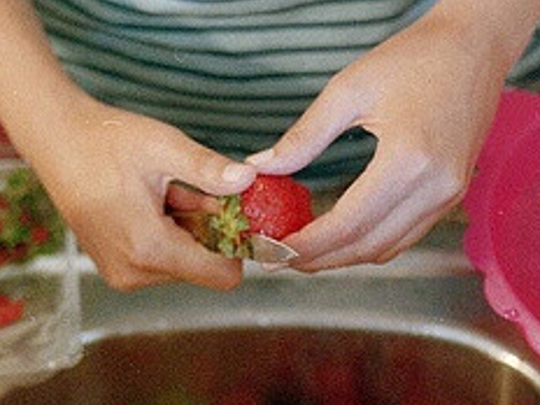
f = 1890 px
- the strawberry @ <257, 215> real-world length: 5.8cm.
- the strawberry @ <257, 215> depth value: 92.5cm.
